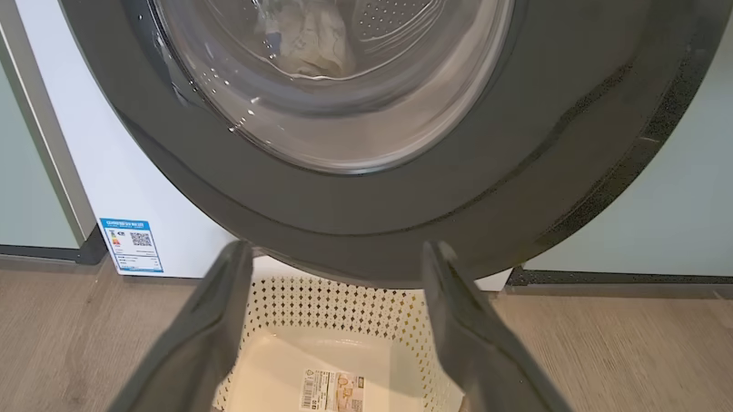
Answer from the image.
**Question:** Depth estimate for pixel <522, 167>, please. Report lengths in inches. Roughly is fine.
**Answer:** 12 in

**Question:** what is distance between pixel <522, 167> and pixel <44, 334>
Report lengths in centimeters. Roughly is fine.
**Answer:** 71 cm

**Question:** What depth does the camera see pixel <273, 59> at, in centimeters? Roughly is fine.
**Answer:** 47 cm

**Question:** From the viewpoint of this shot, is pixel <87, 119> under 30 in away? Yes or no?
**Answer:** yes

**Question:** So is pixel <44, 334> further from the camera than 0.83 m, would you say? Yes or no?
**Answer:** no

